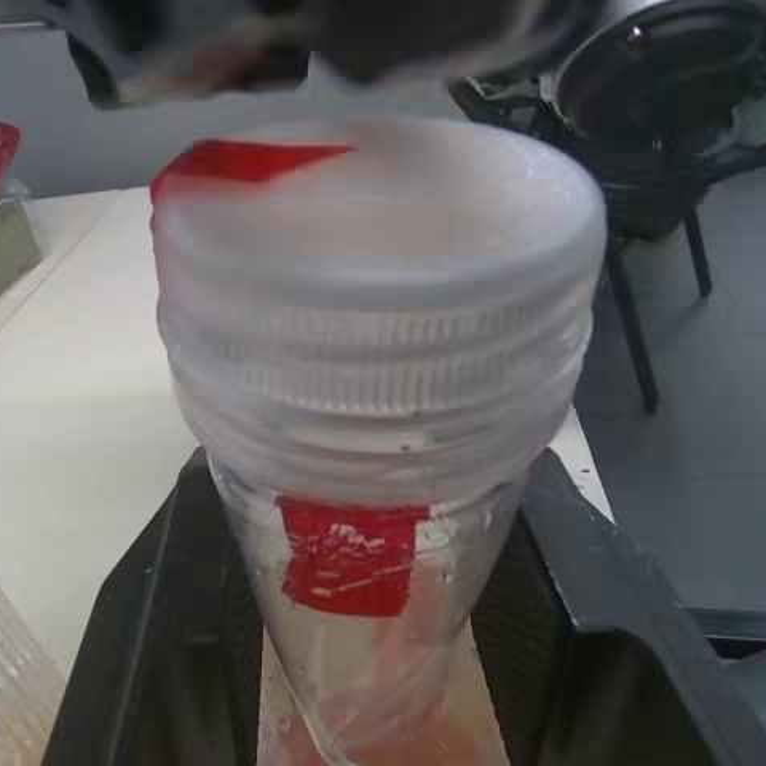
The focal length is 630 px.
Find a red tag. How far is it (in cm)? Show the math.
Position in the image: (353, 551)
Edge pixels: (292, 555), (411, 562)
Size in pixels = sqrt((411 - 292)**2 + (562 - 555)**2) = 119 px
Actual size ~ 1.1 cm
Depth = focal length * actual size / size in pixels = 630 * 1.1 / 119 = 5.8 cm
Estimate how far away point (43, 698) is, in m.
0.171
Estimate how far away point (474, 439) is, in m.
0.053
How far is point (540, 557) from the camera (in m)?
0.057
